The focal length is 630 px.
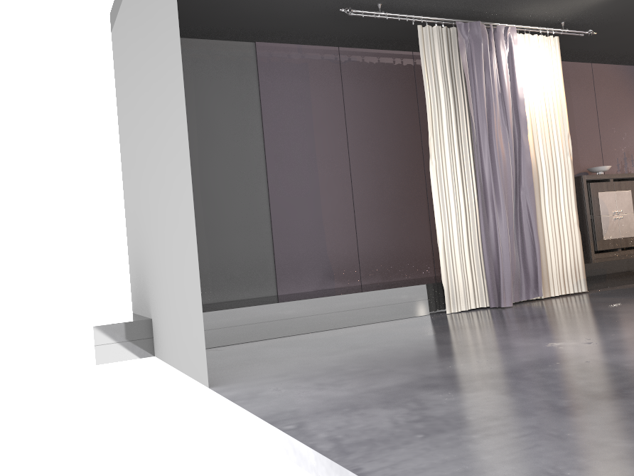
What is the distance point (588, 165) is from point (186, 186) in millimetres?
6687

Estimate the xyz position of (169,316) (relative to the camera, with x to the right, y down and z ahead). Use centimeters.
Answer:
(-103, 55, 443)

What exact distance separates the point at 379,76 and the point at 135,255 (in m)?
3.53

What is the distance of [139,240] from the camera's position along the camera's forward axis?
5.35 metres

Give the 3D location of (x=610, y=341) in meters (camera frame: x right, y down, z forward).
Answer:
(1.79, 0.63, 3.85)

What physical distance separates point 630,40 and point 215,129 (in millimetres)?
5367

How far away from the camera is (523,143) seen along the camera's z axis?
6415 mm

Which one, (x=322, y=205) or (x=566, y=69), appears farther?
(x=566, y=69)

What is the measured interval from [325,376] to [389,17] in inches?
151

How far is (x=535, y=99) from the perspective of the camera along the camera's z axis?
672 centimetres

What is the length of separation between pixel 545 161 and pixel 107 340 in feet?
15.6

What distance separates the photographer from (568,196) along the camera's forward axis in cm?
684

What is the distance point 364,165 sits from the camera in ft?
23.4

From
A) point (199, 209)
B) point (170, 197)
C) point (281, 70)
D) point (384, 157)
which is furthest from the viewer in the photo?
point (384, 157)

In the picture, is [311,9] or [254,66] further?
[254,66]

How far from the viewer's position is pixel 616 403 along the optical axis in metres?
2.50

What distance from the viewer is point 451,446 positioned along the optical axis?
7.10 feet

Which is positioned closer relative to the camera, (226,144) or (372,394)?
(372,394)

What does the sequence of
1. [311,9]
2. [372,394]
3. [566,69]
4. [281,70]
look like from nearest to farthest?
1. [372,394]
2. [311,9]
3. [281,70]
4. [566,69]

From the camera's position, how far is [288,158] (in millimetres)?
6740

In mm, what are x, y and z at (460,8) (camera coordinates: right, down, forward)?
(1435, -2294, 6239)

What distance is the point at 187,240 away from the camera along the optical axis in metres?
3.78

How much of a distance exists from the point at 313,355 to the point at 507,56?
155 inches
